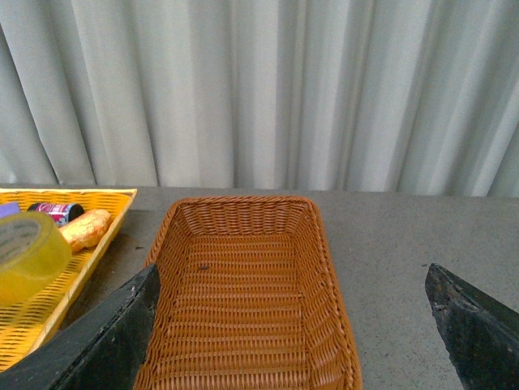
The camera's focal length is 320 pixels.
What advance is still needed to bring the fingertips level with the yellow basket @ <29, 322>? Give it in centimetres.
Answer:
Approx. 19.5 cm.
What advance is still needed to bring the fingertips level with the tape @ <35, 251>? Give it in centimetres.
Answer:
Approx. 20.0 cm.
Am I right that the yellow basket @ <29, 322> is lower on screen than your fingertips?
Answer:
Yes.
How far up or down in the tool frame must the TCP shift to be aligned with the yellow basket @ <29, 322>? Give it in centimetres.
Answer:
Shift 26.8 cm down.
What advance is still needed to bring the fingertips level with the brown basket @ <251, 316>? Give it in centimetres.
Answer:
Approx. 20.3 cm.
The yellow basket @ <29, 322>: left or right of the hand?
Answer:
Left, judging by the image.
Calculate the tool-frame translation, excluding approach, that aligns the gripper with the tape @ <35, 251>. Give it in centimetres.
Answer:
Move 25.7 cm to the left and 15.7 cm down.
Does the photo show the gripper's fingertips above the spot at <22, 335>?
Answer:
Yes.
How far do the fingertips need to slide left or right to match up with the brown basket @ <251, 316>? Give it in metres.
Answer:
Looks like 0.019 m to the left.
